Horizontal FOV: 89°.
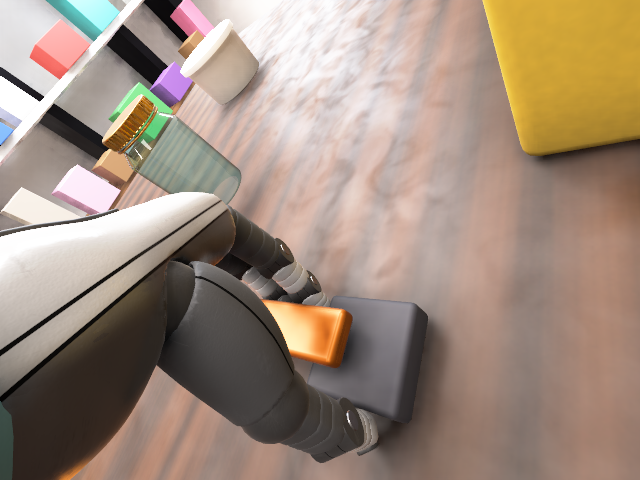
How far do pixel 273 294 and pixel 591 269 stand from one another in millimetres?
150

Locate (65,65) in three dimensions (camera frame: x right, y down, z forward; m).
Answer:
(-1.125, -0.772, 1.437)

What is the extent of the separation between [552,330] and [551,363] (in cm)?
1.3

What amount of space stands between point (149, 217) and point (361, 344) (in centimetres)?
10.8

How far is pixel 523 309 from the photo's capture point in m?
0.137

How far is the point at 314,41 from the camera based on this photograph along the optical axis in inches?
17.66

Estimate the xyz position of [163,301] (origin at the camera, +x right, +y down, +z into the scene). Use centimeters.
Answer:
(-3.5, 1.4, 7.2)

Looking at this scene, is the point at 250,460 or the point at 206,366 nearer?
the point at 206,366

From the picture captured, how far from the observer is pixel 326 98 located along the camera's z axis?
34.1 cm

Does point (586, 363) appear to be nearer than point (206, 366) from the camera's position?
No

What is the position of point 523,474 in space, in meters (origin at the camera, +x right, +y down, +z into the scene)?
(0.070, 0.081, 0.112)

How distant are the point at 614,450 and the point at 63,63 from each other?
1.993m

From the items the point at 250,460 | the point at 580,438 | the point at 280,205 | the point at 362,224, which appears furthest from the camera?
the point at 280,205

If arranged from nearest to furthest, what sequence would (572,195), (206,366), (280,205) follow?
(206,366) < (572,195) < (280,205)

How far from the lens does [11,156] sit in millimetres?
1616

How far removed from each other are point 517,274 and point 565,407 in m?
0.053

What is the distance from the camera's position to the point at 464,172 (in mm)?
190

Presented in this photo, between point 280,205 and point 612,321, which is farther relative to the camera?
point 280,205

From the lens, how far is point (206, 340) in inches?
3.09

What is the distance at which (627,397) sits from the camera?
107mm

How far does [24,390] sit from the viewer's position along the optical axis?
0.046m

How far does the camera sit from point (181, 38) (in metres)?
2.291
